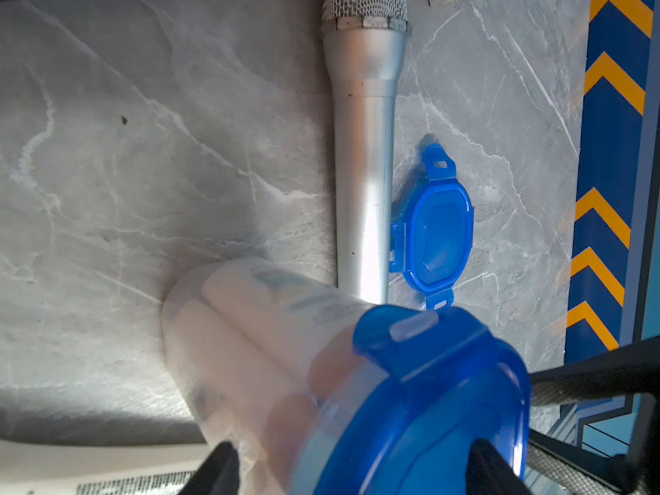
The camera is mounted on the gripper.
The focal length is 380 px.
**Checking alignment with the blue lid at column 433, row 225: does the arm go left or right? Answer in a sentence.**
The answer is right.

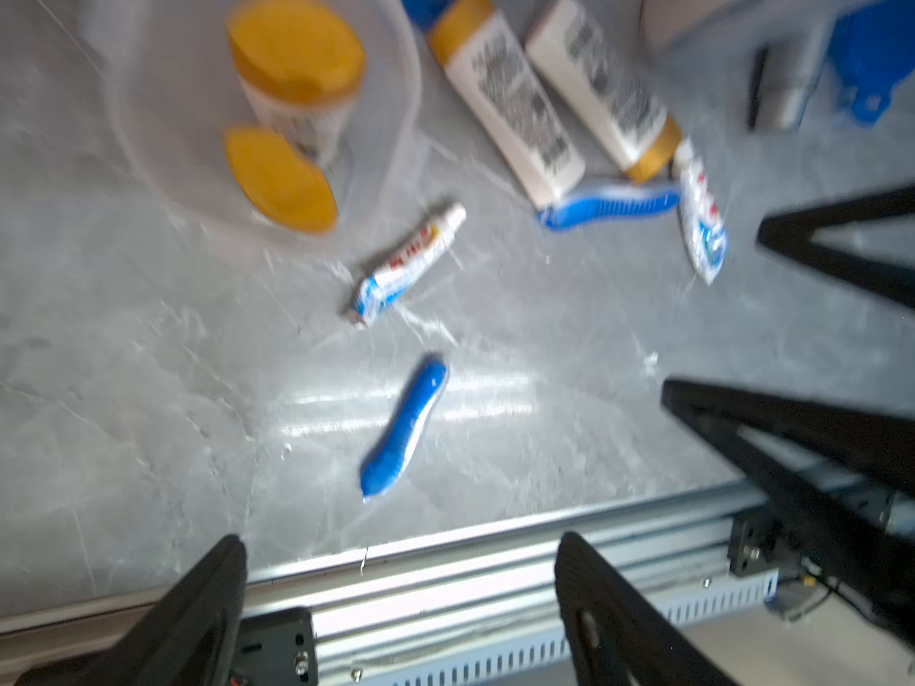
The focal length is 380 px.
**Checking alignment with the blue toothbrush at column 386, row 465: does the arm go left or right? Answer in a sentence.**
The answer is left.

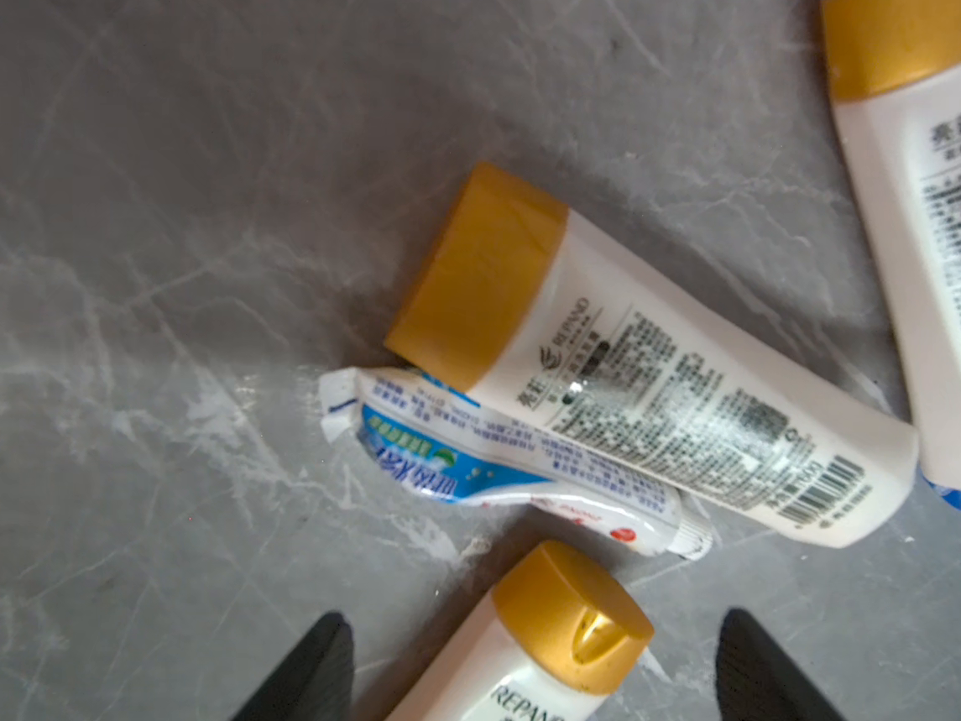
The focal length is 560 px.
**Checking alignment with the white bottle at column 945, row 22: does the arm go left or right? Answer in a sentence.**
The answer is right.

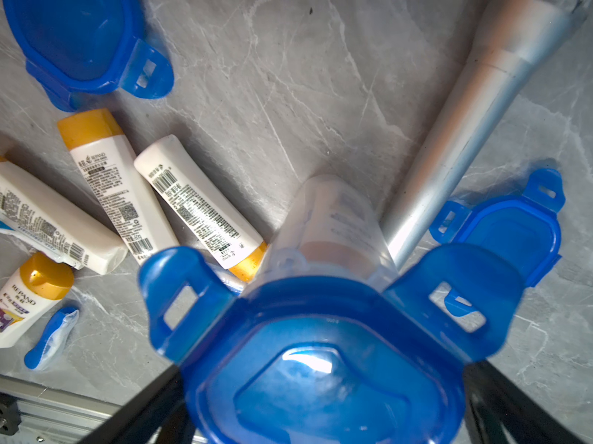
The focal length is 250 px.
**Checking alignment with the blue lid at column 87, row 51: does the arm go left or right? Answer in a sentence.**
The answer is left.

